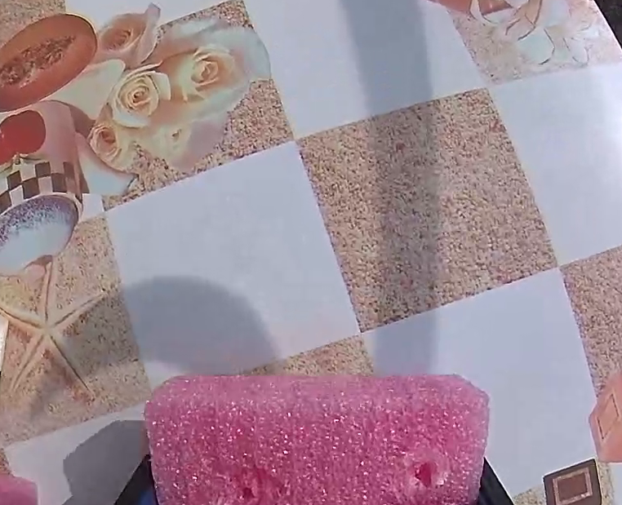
### For this image, determine the depth of the point at <223, 362>.
14.4 cm

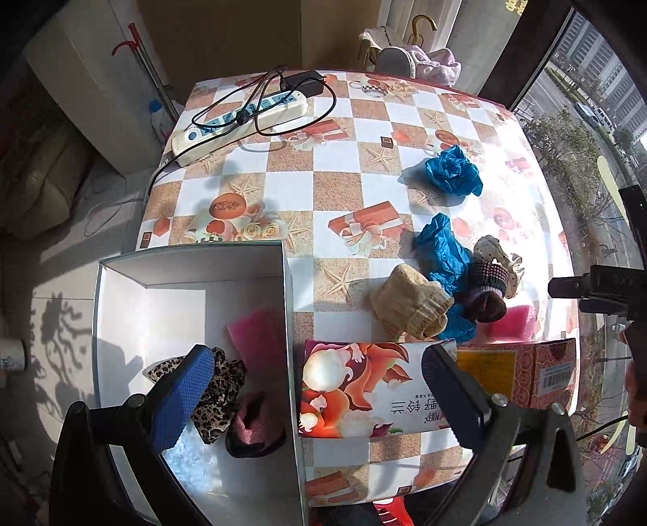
### For this image, determine the depth of the point at <263, 287>.
27.6 cm

